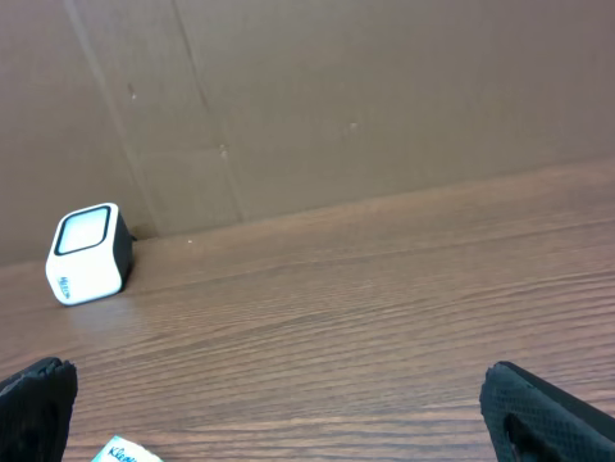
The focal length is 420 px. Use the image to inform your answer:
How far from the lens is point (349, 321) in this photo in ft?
1.289

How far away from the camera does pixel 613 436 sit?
0.063m

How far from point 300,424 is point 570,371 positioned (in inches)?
7.61

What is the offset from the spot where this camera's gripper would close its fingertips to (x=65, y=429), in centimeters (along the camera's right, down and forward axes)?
(-4.9, 1.0, -0.5)

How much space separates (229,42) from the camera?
0.543 meters

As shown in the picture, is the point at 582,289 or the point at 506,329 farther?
the point at 582,289

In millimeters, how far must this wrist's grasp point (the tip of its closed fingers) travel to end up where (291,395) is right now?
251

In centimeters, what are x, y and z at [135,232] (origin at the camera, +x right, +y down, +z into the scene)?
(-28.8, 0.3, 67.9)

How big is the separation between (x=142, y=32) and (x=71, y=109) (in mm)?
163

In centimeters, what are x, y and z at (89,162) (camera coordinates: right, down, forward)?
(-34.0, -10.7, 62.7)

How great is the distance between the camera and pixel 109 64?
0.560 meters

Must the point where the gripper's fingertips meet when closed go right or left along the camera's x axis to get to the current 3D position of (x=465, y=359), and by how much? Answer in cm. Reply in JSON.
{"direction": "right", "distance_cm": 12.6}

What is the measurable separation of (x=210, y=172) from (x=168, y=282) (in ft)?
0.606

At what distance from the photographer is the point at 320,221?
1.964 ft

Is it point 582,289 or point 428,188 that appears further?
point 428,188

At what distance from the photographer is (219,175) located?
0.625 m

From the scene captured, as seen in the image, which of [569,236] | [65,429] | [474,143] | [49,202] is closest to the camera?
[65,429]

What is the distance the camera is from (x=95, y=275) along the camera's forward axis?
518 millimetres

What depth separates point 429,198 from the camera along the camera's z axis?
1.923 ft

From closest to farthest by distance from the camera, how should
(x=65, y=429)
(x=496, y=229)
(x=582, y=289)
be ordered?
(x=65, y=429) → (x=582, y=289) → (x=496, y=229)

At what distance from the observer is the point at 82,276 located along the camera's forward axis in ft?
1.690

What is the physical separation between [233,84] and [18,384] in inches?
21.47

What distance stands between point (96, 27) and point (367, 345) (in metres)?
0.531

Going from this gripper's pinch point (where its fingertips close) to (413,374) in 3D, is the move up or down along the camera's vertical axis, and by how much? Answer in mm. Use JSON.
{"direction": "down", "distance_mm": 75}

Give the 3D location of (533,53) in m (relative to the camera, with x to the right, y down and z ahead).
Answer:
(0.285, -0.224, 0.534)

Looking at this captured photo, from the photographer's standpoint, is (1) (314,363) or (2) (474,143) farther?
(2) (474,143)

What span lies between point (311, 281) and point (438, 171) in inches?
10.72
